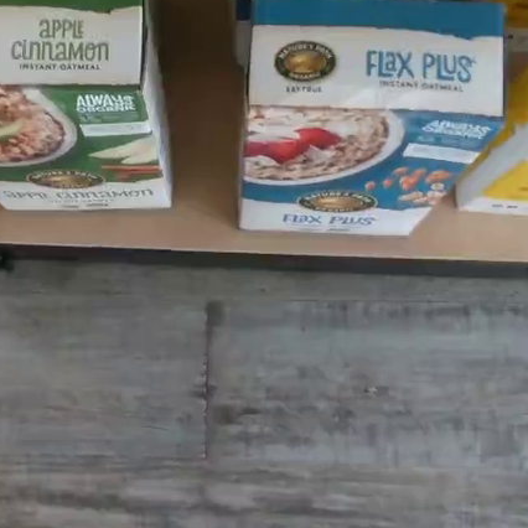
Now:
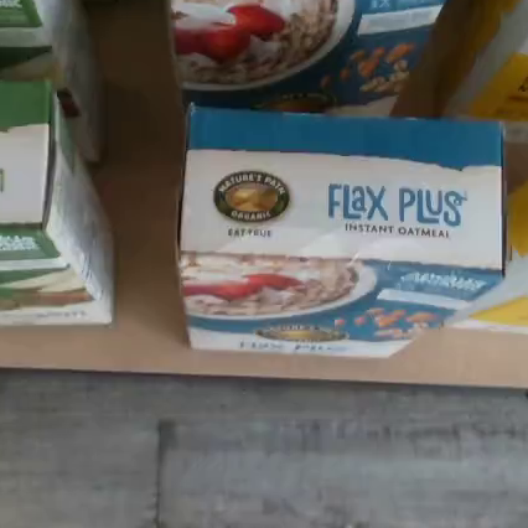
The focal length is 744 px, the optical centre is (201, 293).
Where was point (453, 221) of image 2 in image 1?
[464, 78]
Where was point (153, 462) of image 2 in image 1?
[202, 337]
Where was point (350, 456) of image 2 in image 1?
[373, 331]
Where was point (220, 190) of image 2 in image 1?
[279, 56]
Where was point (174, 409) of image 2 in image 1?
[220, 292]
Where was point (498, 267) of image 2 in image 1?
[500, 114]
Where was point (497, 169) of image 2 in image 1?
[499, 39]
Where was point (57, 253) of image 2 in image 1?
[146, 116]
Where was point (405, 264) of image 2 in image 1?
[427, 112]
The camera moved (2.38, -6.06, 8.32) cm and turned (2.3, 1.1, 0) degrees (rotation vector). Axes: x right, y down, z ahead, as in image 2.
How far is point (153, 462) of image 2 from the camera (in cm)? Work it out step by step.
In image 1: (202, 337)
Lens distortion: small
Corrected for the turn = (202, 337) rotated by (-2.3, -1.1, 0) degrees = (188, 367)
Parallax in y = 367 - 462 = -95 px
Pixels from centre = 367 - 293 = 74 px
Depth = (focal length * move down - pixels from centre * move ahead) / parallax = (744 * (-6.06) - 74 * 8.32) / (-95) = (-4508.64 - 615.68) / (-95) = -5124.32 / (-95) = 53.9 cm
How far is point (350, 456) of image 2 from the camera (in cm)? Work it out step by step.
In image 1: (373, 331)
Lens distortion: small
Corrected for the turn = (373, 331) rotated by (-2.3, -1.1, 0) degrees = (358, 361)
Parallax in y = 361 - 456 = -95 px
Pixels from centre = 361 - 293 = 68 px
Depth = (focal length * move down - pixels from centre * move ahead) / parallax = (744 * (-6.06) - 68 * 8.32) / (-95) = (-4508.64 - 565.76) / (-95) = -5074.4 / (-95) = 53.4 cm
